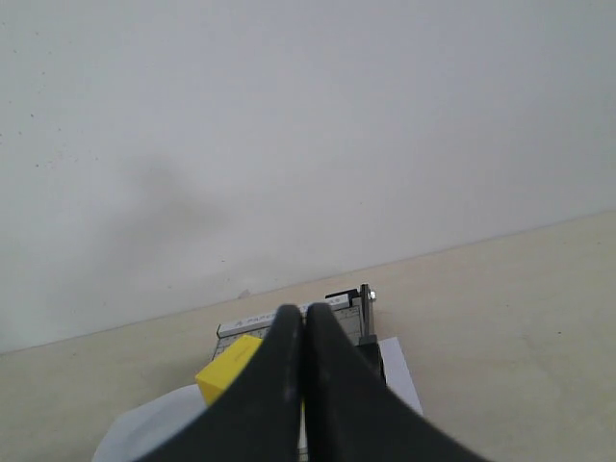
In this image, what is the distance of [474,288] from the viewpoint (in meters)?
0.572

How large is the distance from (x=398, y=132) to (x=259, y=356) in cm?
55.9

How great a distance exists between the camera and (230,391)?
78 millimetres

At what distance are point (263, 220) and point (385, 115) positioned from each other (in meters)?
0.226

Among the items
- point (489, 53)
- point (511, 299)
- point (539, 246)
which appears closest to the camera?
point (511, 299)

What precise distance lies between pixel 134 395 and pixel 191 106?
1.212 ft

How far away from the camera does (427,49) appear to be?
57.5 cm

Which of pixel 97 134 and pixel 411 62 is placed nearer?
pixel 411 62

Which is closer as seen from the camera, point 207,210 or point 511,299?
point 511,299

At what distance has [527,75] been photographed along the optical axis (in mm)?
579

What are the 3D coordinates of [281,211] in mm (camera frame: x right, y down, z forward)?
(-36, 1, 674)

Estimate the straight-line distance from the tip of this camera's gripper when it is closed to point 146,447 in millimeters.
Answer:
386

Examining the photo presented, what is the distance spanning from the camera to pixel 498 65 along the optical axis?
0.577 meters

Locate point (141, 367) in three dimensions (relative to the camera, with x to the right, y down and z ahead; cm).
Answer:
(-22.2, 20.9, 64.0)

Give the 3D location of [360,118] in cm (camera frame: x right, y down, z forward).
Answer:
(6.9, -11.9, 61.3)

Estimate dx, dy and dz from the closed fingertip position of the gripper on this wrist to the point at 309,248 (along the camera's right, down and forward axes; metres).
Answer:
(0.004, 0.024, 0.575)

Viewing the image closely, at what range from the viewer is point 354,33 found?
57.3 cm

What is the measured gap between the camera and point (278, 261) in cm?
70.7

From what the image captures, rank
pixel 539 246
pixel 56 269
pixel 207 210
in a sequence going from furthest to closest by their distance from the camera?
pixel 56 269, pixel 207 210, pixel 539 246

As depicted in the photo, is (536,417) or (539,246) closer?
(536,417)

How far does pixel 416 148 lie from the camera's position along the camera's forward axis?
62.4 cm

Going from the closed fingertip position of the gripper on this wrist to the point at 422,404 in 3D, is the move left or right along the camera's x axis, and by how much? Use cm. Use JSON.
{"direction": "right", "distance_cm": 10.5}

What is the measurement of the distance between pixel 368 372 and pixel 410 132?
561 mm

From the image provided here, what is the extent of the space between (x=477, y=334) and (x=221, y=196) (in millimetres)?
377

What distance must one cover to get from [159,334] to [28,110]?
0.361m

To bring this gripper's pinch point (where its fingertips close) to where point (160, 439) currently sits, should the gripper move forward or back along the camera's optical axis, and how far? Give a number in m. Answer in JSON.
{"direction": "forward", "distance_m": 0.314}

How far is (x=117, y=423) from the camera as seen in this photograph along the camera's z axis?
47.4 cm
